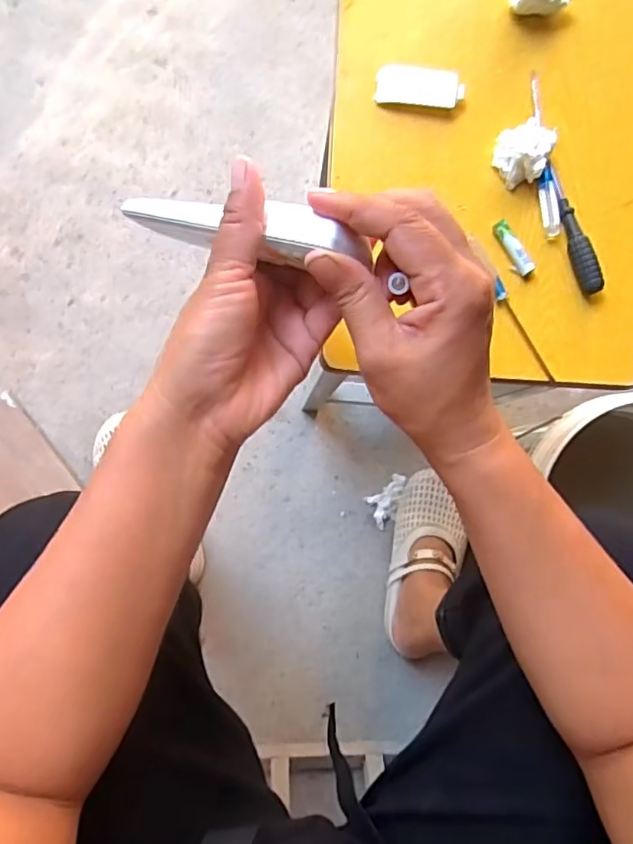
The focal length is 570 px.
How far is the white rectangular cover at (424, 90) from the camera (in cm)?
41.4
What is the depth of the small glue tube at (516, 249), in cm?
41.2
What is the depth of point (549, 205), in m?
0.41
